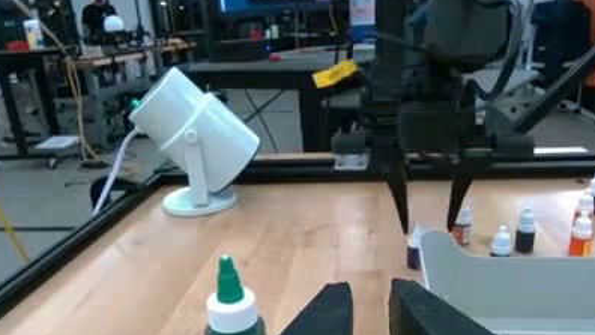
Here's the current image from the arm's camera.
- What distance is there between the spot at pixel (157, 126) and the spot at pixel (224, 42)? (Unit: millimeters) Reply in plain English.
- From the spot at pixel (157, 126) to the spot at pixel (224, 42) it is 634 millimeters.
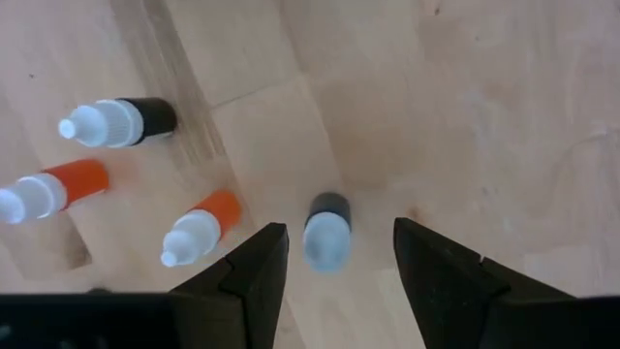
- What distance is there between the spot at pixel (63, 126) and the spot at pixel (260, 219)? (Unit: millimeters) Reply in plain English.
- From the spot at pixel (63, 126) to the spot at pixel (260, 219) it is 83 millimeters.
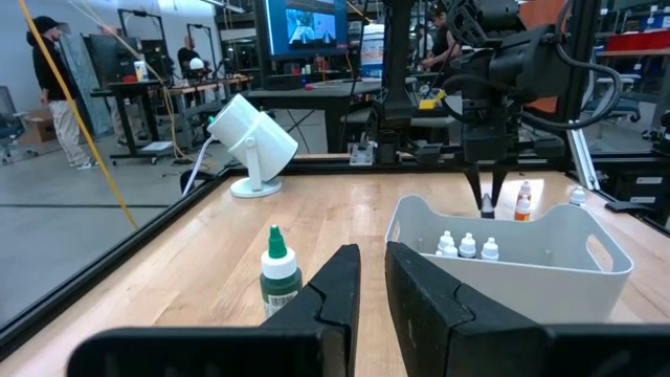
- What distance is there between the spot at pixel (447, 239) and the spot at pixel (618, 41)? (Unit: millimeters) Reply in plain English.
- From the spot at pixel (447, 239) to the spot at pixel (618, 41) it is 3577 millimeters.
